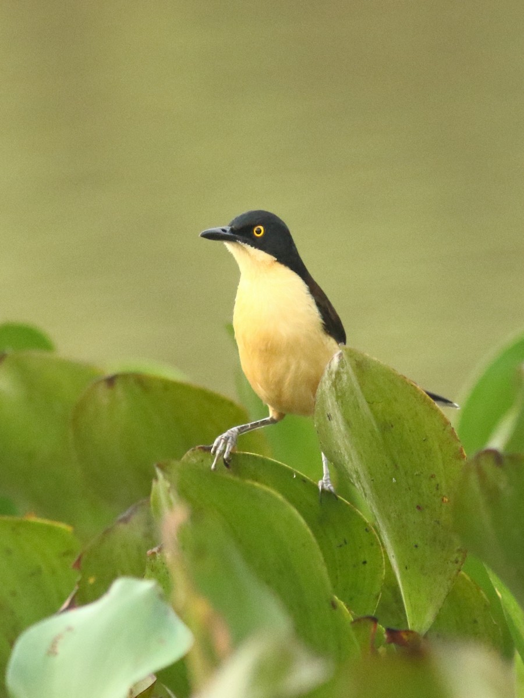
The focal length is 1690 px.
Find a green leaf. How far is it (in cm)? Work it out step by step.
Pixel: (397, 472)
Opposite edges: (349, 348), (443, 599)
Span in the image = √((443 − 349)² + (599 − 348)²) = 268 px
Physical span ≈ 13.8 cm
Distance from the camera = focal length × physical span / span in the image = 1690 × 13.8 / 268 = 87.0 cm
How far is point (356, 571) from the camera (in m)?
0.921
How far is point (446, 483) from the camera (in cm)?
86.7
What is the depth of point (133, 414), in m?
1.053
